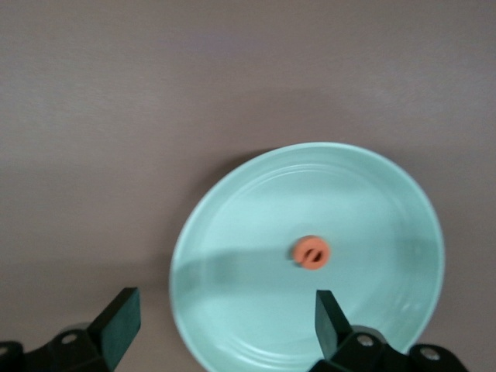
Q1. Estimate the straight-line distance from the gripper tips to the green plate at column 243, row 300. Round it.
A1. 7 centimetres

